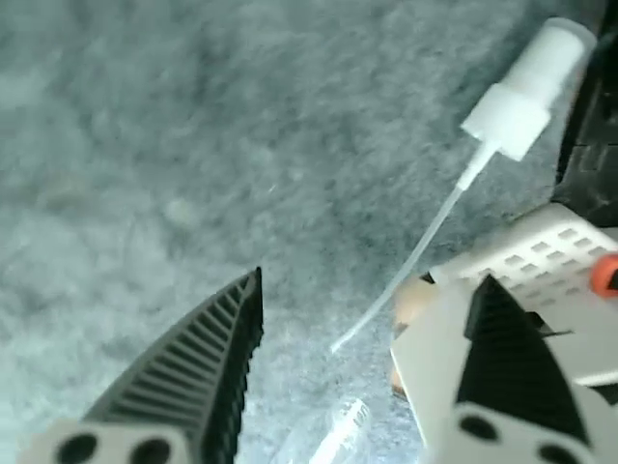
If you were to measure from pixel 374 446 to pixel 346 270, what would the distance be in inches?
4.52

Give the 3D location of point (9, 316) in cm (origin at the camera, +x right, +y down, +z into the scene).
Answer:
(-13.0, 3.6, 18.9)

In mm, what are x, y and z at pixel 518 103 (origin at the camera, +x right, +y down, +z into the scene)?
(67, -41, 139)

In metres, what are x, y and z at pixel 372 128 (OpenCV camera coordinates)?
(0.023, -0.039, 0.159)

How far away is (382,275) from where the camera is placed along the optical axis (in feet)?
0.615

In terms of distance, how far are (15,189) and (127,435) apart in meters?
0.127

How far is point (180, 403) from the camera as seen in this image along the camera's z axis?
0.084m

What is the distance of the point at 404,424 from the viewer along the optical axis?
0.231 m

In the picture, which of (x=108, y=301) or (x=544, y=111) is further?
(x=108, y=301)

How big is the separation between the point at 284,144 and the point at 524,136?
0.264ft

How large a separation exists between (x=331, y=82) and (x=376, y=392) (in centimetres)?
15.1

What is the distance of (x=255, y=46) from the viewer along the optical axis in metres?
0.144

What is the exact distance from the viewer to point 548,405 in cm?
8.0

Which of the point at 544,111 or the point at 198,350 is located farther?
the point at 544,111

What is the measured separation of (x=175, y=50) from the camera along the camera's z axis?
14.3 cm

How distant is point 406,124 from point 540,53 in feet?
0.152

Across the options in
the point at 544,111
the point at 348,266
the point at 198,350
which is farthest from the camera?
the point at 348,266

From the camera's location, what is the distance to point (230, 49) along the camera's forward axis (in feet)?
0.471

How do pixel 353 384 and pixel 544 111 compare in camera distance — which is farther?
pixel 353 384

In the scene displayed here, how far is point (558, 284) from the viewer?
179 mm

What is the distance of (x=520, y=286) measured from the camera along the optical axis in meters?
0.179

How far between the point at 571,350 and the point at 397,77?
11.8 cm

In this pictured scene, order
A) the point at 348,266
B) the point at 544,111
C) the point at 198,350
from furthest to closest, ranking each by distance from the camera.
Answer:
the point at 348,266 > the point at 544,111 > the point at 198,350
